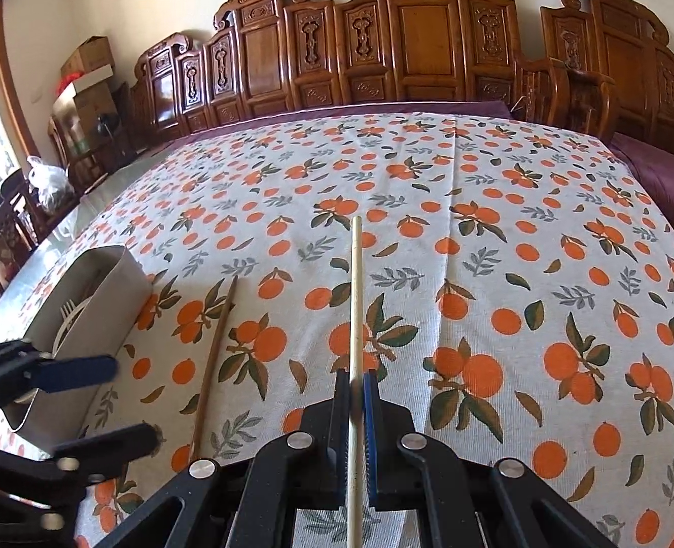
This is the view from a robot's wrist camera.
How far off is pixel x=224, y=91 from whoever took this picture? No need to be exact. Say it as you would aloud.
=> one hundred twenty-nine centimetres
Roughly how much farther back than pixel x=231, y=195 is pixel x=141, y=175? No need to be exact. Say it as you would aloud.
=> twenty-seven centimetres
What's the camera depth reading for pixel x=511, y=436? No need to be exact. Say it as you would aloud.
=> thirteen centimetres
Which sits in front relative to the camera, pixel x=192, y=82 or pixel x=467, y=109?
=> pixel x=467, y=109
